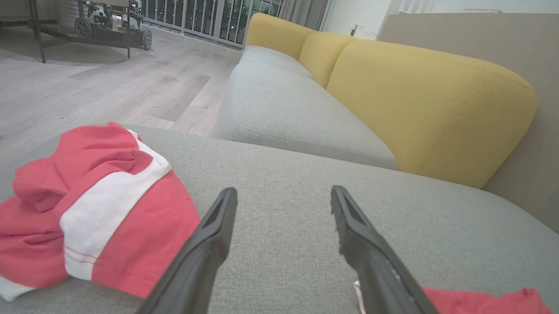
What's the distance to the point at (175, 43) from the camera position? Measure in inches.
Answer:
~136in
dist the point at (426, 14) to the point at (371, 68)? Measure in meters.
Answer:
~0.57m
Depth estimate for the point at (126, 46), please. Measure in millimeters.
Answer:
~2258mm
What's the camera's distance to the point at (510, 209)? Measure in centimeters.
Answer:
~55cm
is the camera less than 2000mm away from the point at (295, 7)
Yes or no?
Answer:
no
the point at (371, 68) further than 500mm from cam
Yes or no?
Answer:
yes
